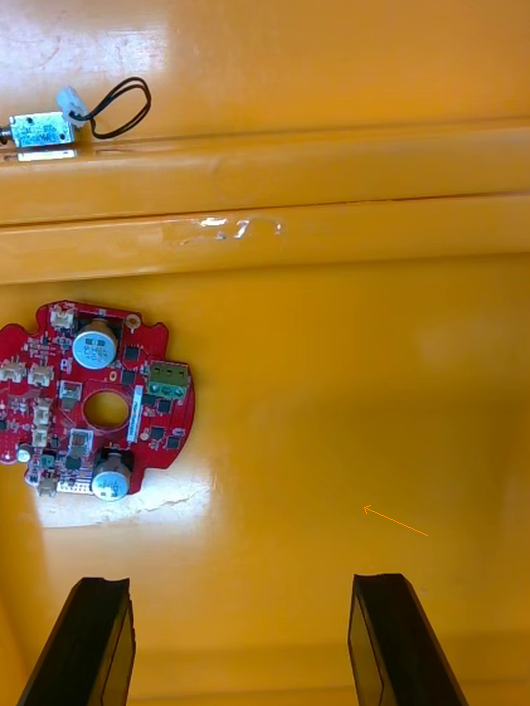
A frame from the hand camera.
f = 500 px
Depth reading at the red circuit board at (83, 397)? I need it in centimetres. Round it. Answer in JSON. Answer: {"result_cm": 20}
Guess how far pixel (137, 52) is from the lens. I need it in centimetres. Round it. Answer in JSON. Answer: {"result_cm": 17}
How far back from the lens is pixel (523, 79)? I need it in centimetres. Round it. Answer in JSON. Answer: {"result_cm": 18}
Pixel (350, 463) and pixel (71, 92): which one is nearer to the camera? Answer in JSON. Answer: {"result": "pixel (71, 92)"}
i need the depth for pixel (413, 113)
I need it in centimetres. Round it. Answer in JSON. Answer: {"result_cm": 18}
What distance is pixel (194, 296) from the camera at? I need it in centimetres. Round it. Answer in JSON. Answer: {"result_cm": 20}
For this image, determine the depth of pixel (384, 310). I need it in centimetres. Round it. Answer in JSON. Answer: {"result_cm": 21}
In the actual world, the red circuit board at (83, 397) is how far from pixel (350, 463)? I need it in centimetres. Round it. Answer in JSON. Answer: {"result_cm": 12}
